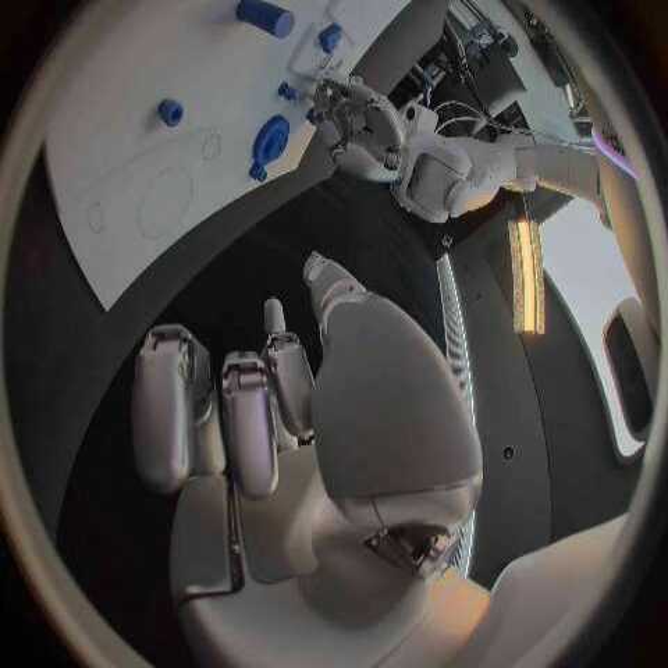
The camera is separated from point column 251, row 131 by 6 inches.
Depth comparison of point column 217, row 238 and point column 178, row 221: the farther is point column 217, row 238.
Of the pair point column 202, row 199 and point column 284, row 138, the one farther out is point column 284, row 138.
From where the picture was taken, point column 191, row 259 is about 10 inches away.
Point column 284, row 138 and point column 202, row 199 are 5 inches apart.
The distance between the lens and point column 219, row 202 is 8 inches.
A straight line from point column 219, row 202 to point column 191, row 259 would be 4 inches long.
